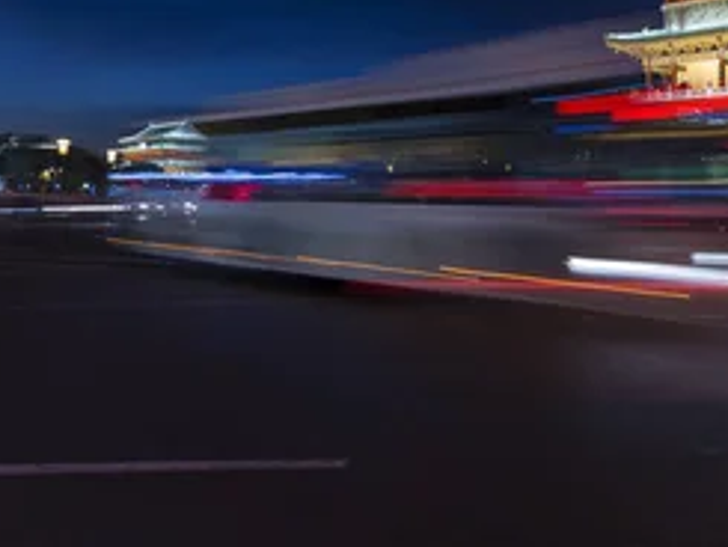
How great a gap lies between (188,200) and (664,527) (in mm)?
18155

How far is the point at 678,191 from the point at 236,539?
8637 millimetres

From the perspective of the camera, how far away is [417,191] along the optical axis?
14.5 meters

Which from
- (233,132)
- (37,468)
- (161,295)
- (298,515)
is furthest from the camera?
(233,132)

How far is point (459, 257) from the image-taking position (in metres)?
14.7

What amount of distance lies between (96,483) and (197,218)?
55.8 ft

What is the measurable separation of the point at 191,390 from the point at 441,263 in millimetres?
8296

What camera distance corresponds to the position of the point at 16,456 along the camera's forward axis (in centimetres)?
541

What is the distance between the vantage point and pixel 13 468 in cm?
516

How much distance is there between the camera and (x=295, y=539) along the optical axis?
3897 millimetres

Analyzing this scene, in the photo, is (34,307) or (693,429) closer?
(693,429)

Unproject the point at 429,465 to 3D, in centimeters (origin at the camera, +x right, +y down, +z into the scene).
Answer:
(30, 86, 491)

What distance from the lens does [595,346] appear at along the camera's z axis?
28.9ft

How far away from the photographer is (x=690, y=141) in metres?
11.3

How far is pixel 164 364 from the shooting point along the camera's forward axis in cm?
830

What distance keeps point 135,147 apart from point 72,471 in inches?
691

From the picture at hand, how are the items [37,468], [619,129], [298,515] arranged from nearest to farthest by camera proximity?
[298,515]
[37,468]
[619,129]

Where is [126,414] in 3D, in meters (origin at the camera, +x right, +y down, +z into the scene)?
(-1.28, 0.78, 6.38)

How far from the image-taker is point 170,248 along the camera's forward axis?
24221mm

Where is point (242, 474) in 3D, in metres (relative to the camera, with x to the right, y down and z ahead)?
(-0.51, 0.87, 4.89)

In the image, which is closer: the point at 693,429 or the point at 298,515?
the point at 298,515

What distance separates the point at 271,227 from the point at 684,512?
1510 cm

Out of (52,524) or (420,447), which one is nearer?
(52,524)
